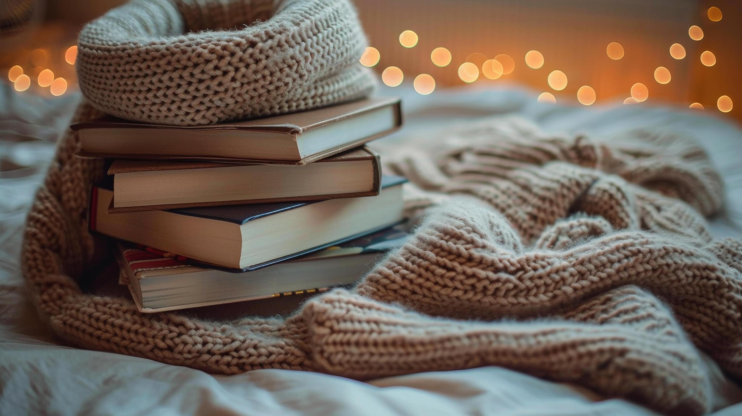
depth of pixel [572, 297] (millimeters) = 465
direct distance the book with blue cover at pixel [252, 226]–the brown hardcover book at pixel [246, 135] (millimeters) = 66
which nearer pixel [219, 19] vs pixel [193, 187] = pixel [193, 187]
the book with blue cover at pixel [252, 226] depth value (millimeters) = 477
